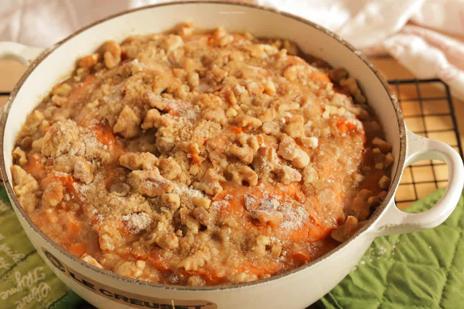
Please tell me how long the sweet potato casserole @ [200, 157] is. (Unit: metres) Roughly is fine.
I'd put the sweet potato casserole @ [200, 157] at 0.24 metres.
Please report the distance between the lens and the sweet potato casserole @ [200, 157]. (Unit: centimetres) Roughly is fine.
It's about 52 centimetres away.
